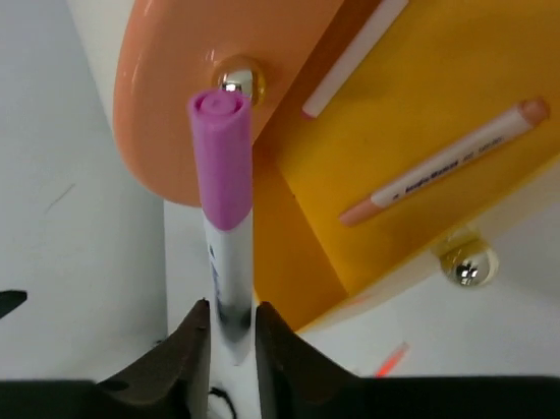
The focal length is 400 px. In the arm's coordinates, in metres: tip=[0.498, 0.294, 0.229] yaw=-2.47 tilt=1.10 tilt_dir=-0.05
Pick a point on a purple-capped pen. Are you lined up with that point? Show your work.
Purple-capped pen: at (226, 224)
Going straight down, the gripper lands at: (514, 234)
Offset right in the image ≈ 0.028 m (as if seen from straight overhead; perspective puts the point's pixel left of the landing spot)
Offset up in the image ≈ 0.037 m
Image right, in the arm's axes = (cos(yaw), sin(yaw)) = (cos(-2.47), sin(-2.47)) = (-0.783, -0.622)
Image up, in the arm's axes = (-sin(yaw), cos(yaw)) = (0.622, -0.783)
Move = offset right × image right + offset up × image up = 0.028 × (-0.783, -0.622) + 0.037 × (0.622, -0.783) = (0.001, -0.046) m
Target = tip + move = (0.498, 0.294) + (0.001, -0.046) = (0.499, 0.248) m
Distance to move = √(0.001² + (-0.046)²) = 0.046 m
Lined up (within 0.02 m)? 0.046 ≥ 0.02, so no
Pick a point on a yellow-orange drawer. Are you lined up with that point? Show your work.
Yellow-orange drawer: at (479, 61)
Going straight down, the gripper lands at: (514, 234)
Offset right in the image ≈ 0.014 m (as if seen from straight overhead; perspective puts the point's pixel left of the landing spot)
Offset up in the image ≈ 0.098 m
Image right, in the arm's axes = (cos(yaw), sin(yaw)) = (cos(-2.47), sin(-2.47)) = (-0.783, -0.622)
Image up, in the arm's axes = (-sin(yaw), cos(yaw)) = (0.622, -0.783)
Move = offset right × image right + offset up × image up = 0.014 × (-0.783, -0.622) + 0.098 × (0.622, -0.783) = (0.050, -0.085) m
Target = tip + move = (0.498, 0.294) + (0.050, -0.085) = (0.548, 0.209) m
Distance to move = √(0.050² + (-0.085)²) = 0.099 m
Lined up (within 0.02 m)? 0.099 ≥ 0.02, so no
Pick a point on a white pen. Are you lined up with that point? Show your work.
White pen: at (356, 53)
Going straight down, the gripper lands at: (514, 234)
Offset right in the image ≈ -0.052 m
Offset up in the image ≈ 0.113 m
Image right, in the arm's axes = (cos(yaw), sin(yaw)) = (cos(-2.47), sin(-2.47)) = (-0.783, -0.622)
Image up, in the arm's axes = (-sin(yaw), cos(yaw)) = (0.622, -0.783)
Move = offset right × image right + offset up × image up = -0.052 × (-0.783, -0.622) + 0.113 × (0.622, -0.783) = (0.111, -0.056) m
Target = tip + move = (0.498, 0.294) + (0.111, -0.056) = (0.609, 0.238) m
Distance to move = √(0.111² + (-0.056)²) = 0.124 m
Lined up (within 0.02 m)? 0.124 ≥ 0.02, so no
